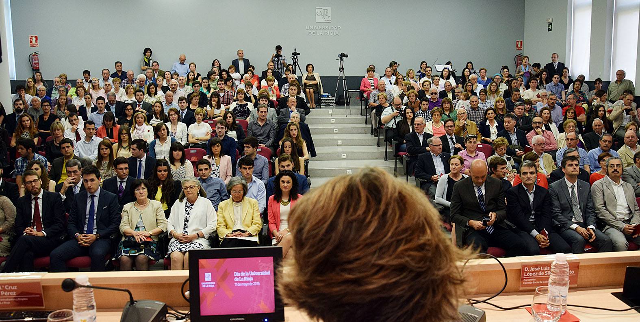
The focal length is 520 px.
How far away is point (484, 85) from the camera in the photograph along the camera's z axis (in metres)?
11.8

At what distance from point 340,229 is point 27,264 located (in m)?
4.44

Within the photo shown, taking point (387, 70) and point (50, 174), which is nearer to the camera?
point (50, 174)

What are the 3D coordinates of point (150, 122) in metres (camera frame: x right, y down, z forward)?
(-2.79, -0.64, 8.52)

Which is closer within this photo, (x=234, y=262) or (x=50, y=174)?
(x=234, y=262)

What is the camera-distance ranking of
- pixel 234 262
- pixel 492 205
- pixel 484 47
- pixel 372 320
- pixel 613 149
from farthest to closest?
pixel 484 47 > pixel 613 149 > pixel 492 205 > pixel 234 262 > pixel 372 320

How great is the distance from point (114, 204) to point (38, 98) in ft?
17.2

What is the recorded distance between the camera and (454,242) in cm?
457

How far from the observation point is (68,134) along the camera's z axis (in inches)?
306

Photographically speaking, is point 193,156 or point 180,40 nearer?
point 193,156

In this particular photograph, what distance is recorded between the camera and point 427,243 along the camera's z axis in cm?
79

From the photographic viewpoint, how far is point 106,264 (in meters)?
4.53

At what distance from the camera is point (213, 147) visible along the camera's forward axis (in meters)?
6.31

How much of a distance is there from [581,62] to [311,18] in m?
6.54

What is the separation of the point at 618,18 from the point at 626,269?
10.8 m

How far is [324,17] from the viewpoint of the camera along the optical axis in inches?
523

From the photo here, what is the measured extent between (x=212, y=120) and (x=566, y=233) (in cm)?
565

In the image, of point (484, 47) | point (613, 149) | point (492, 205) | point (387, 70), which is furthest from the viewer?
point (484, 47)

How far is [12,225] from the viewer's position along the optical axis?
15.0 feet

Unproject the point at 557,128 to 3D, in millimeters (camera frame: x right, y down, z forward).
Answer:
(3727, -507, 8156)

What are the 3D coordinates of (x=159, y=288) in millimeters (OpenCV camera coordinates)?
(-659, 523, 2127)

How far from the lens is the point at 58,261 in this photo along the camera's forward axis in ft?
14.2

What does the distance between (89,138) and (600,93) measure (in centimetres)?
879
